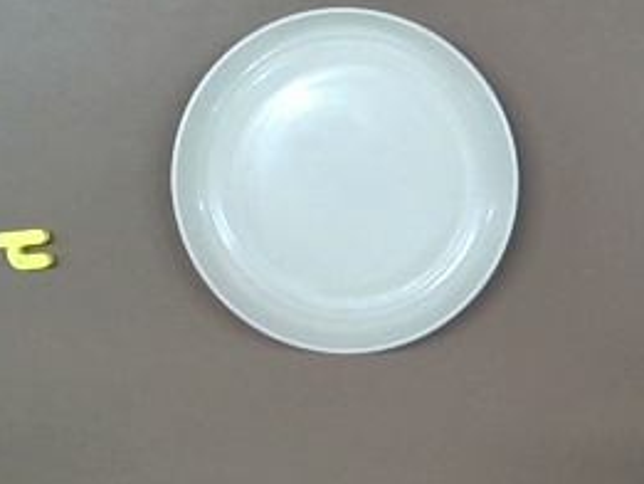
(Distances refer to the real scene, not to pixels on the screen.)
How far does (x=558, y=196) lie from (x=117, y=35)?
0.28 metres

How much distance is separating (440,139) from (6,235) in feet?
0.87

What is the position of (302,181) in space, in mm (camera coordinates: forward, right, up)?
(572, -10, 36)

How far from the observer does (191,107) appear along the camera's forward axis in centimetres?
55.1

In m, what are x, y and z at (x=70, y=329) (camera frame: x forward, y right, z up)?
(0.606, -0.152, -0.054)

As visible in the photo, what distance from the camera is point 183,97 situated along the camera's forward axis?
579mm

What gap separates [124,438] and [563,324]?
0.924ft

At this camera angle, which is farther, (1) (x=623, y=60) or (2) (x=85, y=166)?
(2) (x=85, y=166)

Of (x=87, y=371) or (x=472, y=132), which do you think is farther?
(x=87, y=371)

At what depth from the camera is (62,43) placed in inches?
22.93

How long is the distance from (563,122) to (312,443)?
25.0 cm

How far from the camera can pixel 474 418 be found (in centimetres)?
58.5

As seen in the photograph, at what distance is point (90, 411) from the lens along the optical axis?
61.2 cm

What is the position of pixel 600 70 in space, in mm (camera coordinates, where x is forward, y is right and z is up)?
(550, 165, 101)

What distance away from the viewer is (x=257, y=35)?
54.4 centimetres

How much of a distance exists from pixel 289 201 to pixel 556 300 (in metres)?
0.17

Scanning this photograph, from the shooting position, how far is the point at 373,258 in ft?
1.88

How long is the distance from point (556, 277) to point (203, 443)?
24.2 centimetres

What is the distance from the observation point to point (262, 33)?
0.54 m

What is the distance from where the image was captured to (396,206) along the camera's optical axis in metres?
0.57

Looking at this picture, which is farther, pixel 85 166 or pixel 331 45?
pixel 85 166
